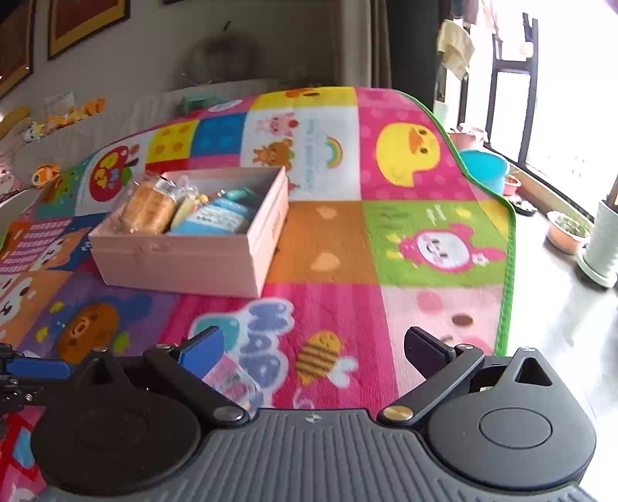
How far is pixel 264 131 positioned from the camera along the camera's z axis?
45.1 centimetres

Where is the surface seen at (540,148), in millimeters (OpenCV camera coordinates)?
(1913, -951, 1732)

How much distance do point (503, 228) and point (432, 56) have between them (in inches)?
32.91

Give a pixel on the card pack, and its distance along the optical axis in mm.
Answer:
[232,380], 193 mm

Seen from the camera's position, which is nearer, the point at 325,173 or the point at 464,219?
the point at 464,219

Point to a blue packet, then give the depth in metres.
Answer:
(216, 220), 0.272 metres

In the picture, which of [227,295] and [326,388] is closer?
[326,388]

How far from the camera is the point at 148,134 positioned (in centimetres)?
47.8

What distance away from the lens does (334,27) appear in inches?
25.85

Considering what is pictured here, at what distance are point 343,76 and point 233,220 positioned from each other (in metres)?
0.672

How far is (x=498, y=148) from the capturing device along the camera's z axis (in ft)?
7.763

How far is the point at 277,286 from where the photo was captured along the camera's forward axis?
0.916ft

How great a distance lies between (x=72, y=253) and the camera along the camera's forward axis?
0.331 meters

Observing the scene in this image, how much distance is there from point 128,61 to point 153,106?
1.447 ft

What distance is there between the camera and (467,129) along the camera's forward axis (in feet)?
7.883

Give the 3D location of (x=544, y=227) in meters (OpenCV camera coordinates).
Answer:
(1.550, -0.224, 1.468)

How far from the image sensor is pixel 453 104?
2.992 m

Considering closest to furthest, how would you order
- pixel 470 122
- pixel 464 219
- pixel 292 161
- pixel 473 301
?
pixel 473 301, pixel 464 219, pixel 292 161, pixel 470 122

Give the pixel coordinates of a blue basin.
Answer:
[485,168]

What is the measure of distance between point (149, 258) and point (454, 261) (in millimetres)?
327
